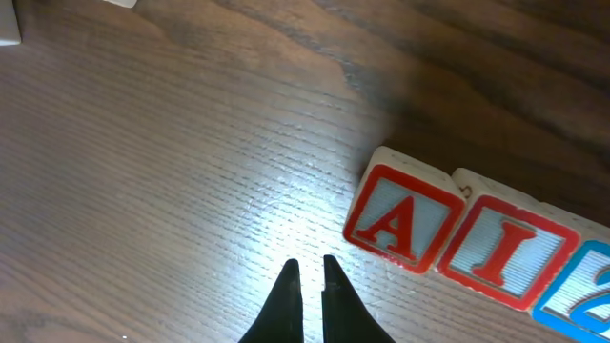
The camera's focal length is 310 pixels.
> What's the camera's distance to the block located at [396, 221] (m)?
About 0.095 m.
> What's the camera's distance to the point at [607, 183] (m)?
About 0.104 m.
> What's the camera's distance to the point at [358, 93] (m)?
About 0.118 m.
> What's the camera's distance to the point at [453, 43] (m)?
About 0.106 m.
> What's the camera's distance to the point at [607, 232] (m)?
About 0.105 m.
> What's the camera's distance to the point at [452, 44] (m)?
About 0.106 m.
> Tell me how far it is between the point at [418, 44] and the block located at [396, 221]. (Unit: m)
~0.063 m
